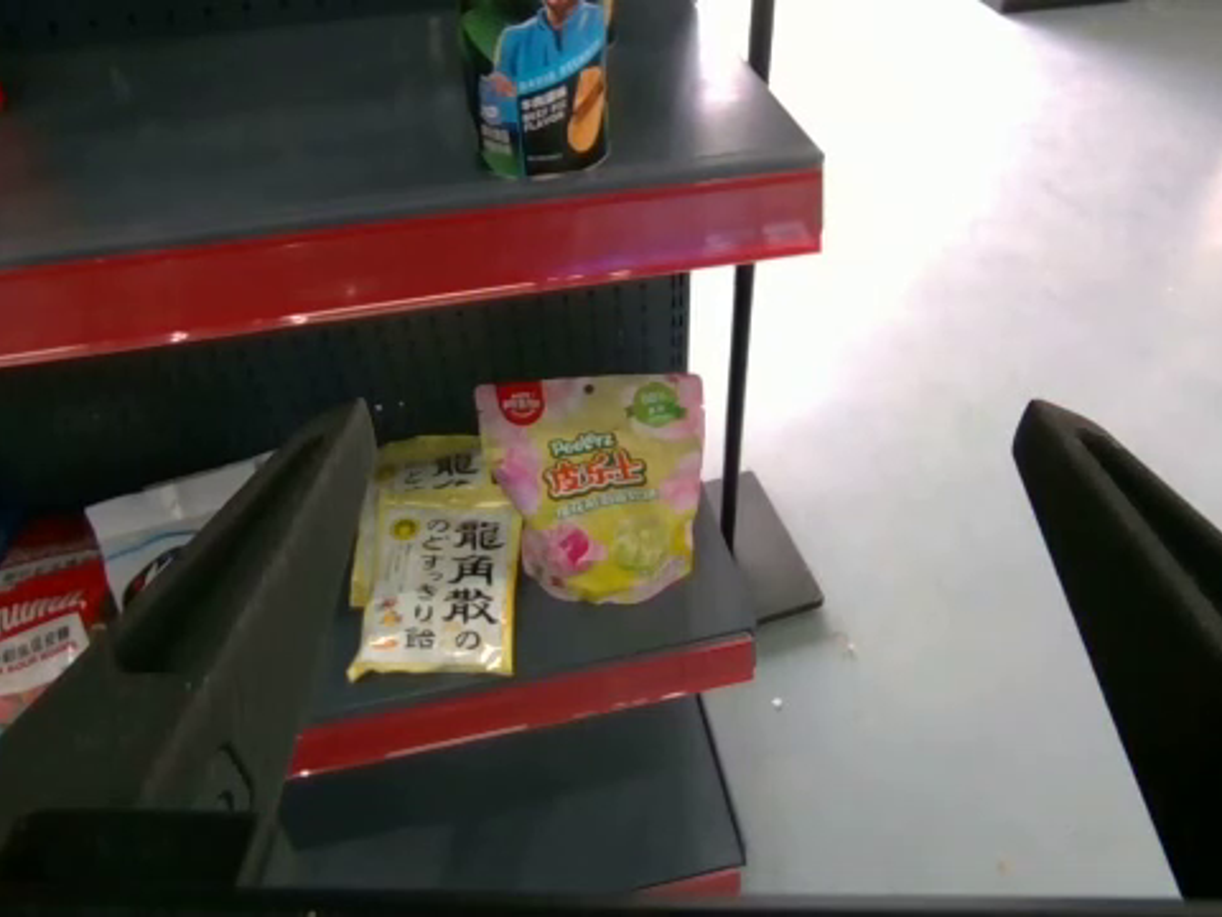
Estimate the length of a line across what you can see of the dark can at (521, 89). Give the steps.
Physical span ~ 6.3 cm
Edges: (467, 89), (607, 89)
Span in pixels = 607 - 467 = 140 px
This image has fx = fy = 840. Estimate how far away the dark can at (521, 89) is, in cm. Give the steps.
Depth = focal length * physical span / span in pixels = 840 * 6.3 / 140 = 37.8 cm
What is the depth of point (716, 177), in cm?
39.9
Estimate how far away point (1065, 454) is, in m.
0.110
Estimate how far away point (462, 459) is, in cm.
83.6
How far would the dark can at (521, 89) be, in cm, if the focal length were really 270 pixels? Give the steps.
Depth = focal length * physical span / span in pixels = 270 * 6.3 / 140 = 12.2 cm
